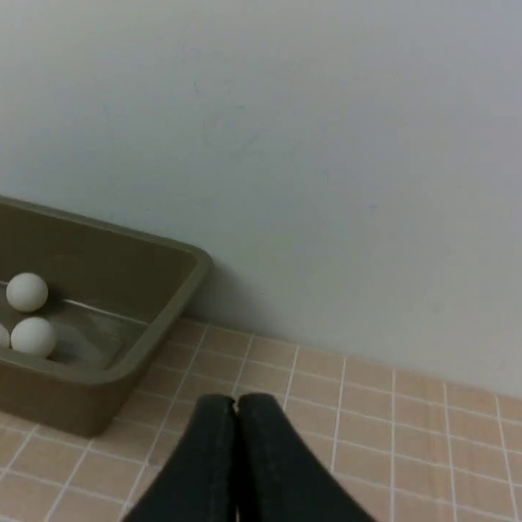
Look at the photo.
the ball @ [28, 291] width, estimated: 4.0 cm
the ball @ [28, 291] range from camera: 64.8 cm
